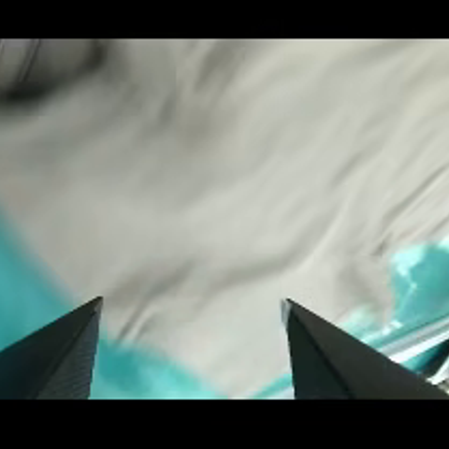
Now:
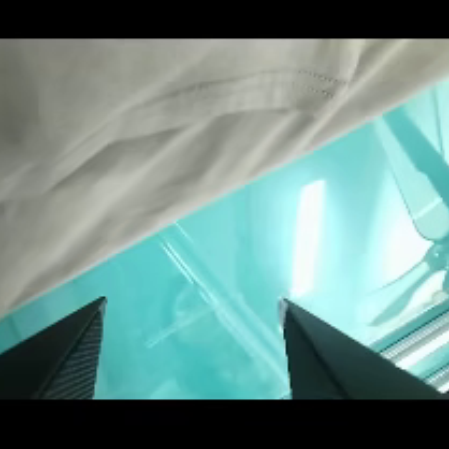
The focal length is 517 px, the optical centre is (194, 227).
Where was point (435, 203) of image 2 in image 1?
out of view
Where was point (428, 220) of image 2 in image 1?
out of view
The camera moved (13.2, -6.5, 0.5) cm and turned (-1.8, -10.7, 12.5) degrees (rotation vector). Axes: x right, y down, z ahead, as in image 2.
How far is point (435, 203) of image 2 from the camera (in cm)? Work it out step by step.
In image 1: out of view, so can't triangulate
Depth ≈ 40.3 cm
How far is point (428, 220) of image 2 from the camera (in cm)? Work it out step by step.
In image 1: out of view, so can't triangulate
Depth ≈ 41.3 cm
